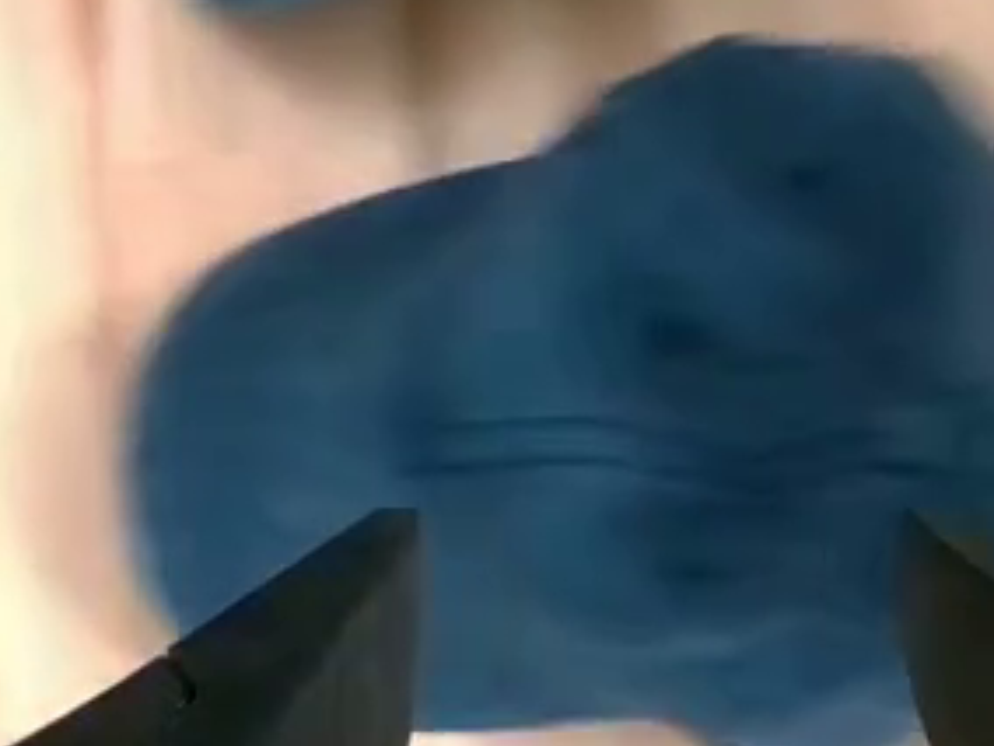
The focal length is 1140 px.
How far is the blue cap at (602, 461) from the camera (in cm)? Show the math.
True span ≈ 17.6 cm
Endpoints: (563, 723), (663, 69)
Apparent span = √((663 - 563)² + (723 - 69)²) = 662 px
Distance from the camera = focal length × true span / apparent span = 1140 × 17.6 / 662 = 30.3 cm
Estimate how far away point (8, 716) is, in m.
0.33
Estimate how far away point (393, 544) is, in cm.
9.5
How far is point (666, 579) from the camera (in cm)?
26.4
